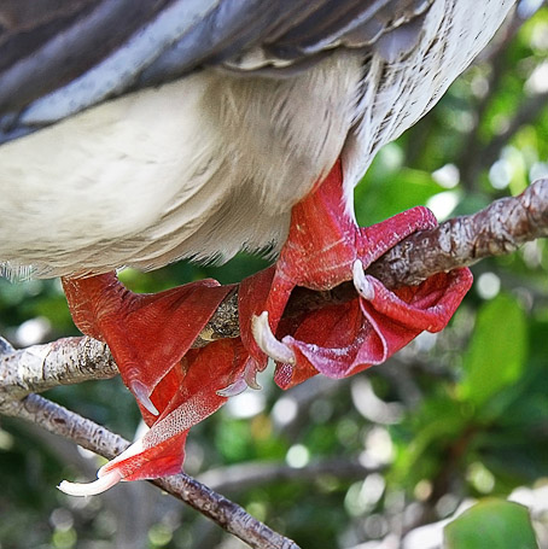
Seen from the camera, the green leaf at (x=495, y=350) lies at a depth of 67.8 cm.
